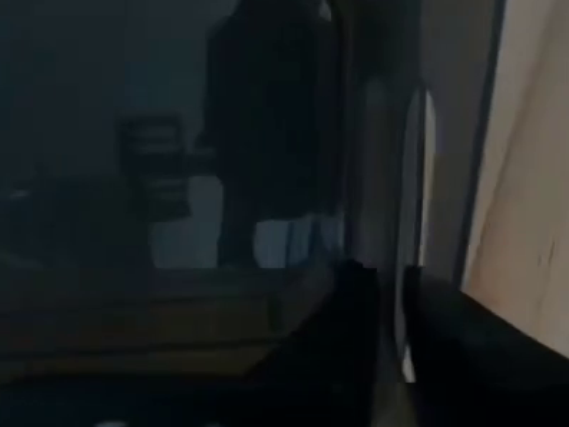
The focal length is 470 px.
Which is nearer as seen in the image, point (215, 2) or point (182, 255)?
point (215, 2)

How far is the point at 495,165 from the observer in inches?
6.45

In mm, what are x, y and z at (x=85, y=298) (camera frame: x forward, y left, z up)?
(188, 74, -32)

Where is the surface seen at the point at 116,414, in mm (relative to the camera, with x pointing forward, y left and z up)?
(36, 12, -15)

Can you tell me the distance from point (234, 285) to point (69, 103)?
85 millimetres

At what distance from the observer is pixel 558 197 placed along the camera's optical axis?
0.164 meters

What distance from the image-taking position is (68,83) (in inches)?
6.56

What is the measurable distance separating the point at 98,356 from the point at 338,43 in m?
0.148

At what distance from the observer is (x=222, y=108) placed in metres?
0.166

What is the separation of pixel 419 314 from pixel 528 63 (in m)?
0.114

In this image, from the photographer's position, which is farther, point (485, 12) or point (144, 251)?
point (144, 251)

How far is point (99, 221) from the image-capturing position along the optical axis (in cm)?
18.0

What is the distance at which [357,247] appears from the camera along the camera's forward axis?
6.90 inches

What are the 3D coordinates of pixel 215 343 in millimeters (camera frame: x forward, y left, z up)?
(189, 26, -51)

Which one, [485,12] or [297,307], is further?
[297,307]

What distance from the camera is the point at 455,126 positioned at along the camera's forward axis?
16.1cm

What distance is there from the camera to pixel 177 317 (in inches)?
7.39

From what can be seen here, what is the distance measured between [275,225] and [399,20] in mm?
85

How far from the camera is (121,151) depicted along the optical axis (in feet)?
0.568

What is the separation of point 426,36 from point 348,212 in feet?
0.222
